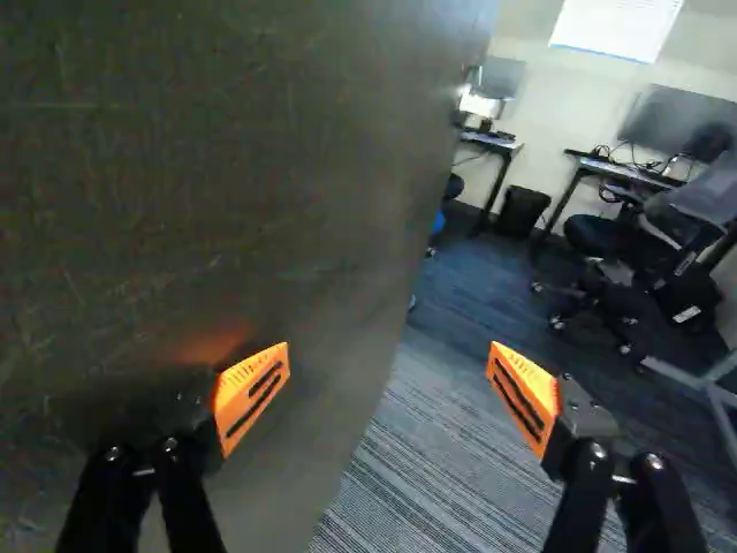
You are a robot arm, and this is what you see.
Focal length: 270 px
is the point at (448,423) more distant from the lens than the point at (198,440)
Answer: yes
is the point at (539,22) more distant from the lens than the point at (678,385)
Answer: yes
is the point at (507,259) more distant from the lens than the point at (462,293)
Answer: yes
